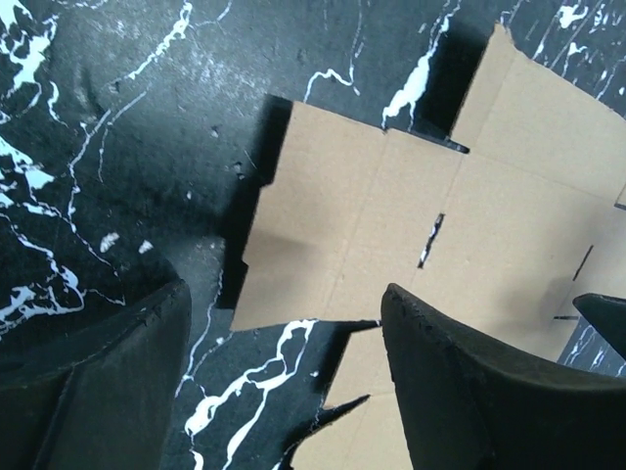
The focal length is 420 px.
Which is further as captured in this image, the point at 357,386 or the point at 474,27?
the point at 357,386

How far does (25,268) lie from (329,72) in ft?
0.384

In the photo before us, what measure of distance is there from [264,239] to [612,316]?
0.253 metres

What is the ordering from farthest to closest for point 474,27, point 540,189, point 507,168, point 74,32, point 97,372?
point 540,189 > point 507,168 > point 474,27 > point 74,32 > point 97,372

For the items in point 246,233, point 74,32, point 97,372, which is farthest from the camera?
point 246,233

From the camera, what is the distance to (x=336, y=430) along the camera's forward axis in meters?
0.236

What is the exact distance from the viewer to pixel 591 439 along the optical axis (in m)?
0.051

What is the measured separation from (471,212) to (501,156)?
0.104 ft

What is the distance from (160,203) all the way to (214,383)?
3.34 inches

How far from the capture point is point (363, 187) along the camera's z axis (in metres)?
0.178

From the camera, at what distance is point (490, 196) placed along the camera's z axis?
228 millimetres

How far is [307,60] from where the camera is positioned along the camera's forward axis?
5.67 inches

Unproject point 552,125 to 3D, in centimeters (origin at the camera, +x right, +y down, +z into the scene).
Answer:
(12.9, -5.9, 23.5)

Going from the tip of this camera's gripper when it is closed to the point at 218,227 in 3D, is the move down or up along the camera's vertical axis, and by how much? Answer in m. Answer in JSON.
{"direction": "up", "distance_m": 0.022}

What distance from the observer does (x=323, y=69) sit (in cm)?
14.8

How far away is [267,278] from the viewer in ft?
0.553

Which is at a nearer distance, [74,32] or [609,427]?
[609,427]

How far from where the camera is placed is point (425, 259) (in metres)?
0.219

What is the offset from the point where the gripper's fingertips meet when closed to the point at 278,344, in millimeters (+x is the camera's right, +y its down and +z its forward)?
(-5, 29, 39)

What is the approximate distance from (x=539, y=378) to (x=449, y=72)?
147 millimetres

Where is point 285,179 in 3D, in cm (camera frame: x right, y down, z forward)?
(-1.0, -2.0, 15.5)

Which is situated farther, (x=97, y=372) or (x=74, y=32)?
(x=74, y=32)

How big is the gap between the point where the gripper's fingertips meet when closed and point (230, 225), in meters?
0.030

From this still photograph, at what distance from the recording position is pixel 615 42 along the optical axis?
0.236m

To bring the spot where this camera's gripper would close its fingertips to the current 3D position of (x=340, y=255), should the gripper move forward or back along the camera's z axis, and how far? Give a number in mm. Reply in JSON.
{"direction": "forward", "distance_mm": 37}

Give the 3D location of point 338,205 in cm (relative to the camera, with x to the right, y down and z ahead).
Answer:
(1.0, -1.2, 17.4)

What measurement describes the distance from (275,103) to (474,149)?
0.364ft
